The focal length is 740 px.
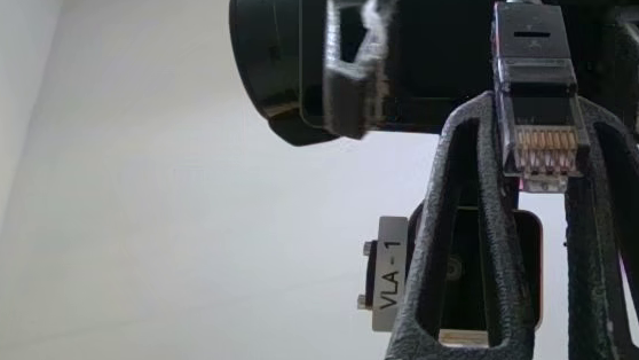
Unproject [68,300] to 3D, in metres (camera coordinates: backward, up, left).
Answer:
(-1.612, -0.242, 0.486)

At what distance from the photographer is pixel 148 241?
162.2 cm

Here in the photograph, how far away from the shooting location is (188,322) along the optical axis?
1.464 metres

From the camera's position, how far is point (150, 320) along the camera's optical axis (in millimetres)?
1504

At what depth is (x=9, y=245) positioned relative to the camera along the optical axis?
1.764m

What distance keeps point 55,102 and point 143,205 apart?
0.491m

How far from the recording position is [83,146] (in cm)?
187.8

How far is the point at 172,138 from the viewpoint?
178.9 centimetres

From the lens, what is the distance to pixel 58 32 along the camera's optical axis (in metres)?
2.174

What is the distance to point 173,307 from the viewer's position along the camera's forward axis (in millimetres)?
1500

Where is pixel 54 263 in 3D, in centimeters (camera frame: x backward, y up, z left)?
(-168.9, -17.3, 53.7)

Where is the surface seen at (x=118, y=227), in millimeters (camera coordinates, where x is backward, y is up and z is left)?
(-1678, -100, 408)

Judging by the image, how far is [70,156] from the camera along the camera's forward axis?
6.145 feet
